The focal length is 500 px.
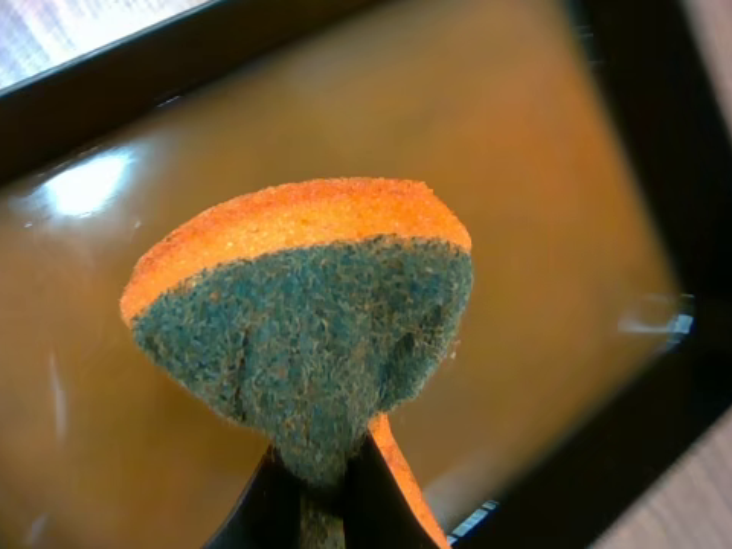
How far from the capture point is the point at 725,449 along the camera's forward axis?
0.810 ft

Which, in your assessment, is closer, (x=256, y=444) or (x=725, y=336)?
(x=256, y=444)

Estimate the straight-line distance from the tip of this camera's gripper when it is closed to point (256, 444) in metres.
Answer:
0.07

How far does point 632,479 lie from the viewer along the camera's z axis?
0.558ft

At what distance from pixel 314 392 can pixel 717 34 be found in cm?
26.6

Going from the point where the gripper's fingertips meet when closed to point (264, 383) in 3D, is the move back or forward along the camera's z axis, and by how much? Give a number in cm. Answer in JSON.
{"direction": "back", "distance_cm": 2.3}

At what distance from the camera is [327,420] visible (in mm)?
74

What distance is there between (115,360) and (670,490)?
242mm

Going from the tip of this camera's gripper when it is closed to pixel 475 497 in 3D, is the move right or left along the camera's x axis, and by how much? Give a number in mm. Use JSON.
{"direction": "right", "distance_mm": 49}

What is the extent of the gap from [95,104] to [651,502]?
266 millimetres

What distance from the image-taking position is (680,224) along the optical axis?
0.675ft

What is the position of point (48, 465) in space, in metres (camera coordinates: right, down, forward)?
(-0.089, 0.054, 0.131)

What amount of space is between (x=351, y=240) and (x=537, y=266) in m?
0.14

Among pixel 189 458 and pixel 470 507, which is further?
pixel 470 507

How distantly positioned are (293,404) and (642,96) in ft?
0.61

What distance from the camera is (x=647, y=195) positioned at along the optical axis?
0.691 feet

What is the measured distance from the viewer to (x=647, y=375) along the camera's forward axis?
209 millimetres

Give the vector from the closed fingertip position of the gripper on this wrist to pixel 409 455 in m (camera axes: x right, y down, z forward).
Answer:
(0.024, 0.029, 0.080)

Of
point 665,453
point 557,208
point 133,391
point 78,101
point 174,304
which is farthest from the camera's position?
point 557,208

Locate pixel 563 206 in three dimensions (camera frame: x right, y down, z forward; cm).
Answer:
(7.6, -2.6, 19.9)

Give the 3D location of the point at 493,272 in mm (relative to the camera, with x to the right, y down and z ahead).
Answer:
(46, -1, 187)

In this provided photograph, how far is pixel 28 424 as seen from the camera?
5.06 inches

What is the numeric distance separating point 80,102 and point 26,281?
0.05 metres

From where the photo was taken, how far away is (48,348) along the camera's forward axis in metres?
0.13

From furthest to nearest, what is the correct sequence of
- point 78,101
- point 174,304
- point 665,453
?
point 665,453
point 78,101
point 174,304

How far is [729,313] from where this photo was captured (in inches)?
8.03
